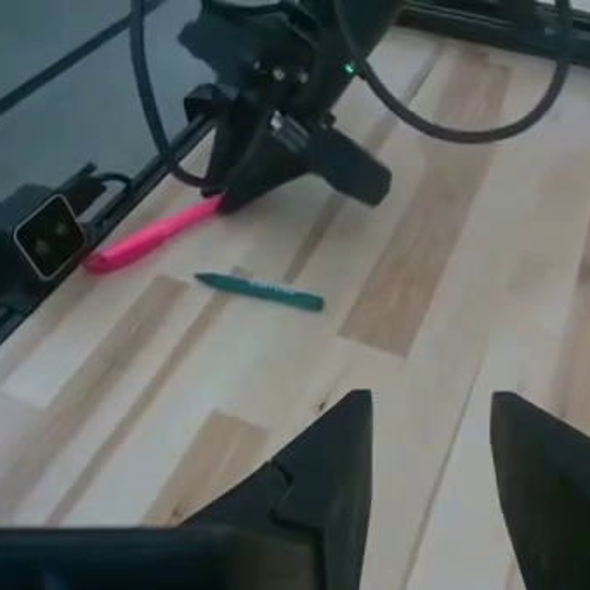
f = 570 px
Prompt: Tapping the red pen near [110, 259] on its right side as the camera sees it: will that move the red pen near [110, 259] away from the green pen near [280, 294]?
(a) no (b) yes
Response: b

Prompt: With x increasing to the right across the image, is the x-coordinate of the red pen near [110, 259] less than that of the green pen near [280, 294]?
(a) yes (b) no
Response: a

